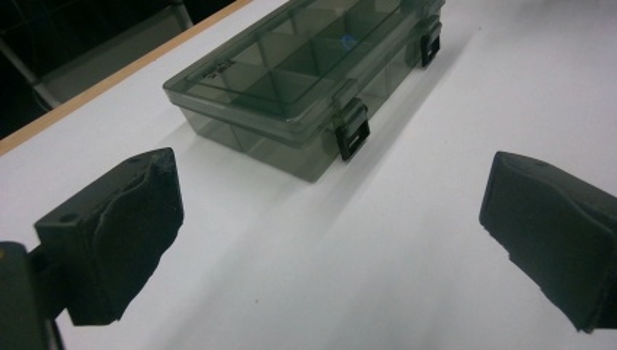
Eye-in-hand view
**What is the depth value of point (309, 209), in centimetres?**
18.2 cm

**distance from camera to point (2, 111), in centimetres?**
125.5 cm

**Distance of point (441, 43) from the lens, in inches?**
11.0 in

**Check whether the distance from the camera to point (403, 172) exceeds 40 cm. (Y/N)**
N

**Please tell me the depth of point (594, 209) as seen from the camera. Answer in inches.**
2.4 in

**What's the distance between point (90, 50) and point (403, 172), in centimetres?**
177.8 cm

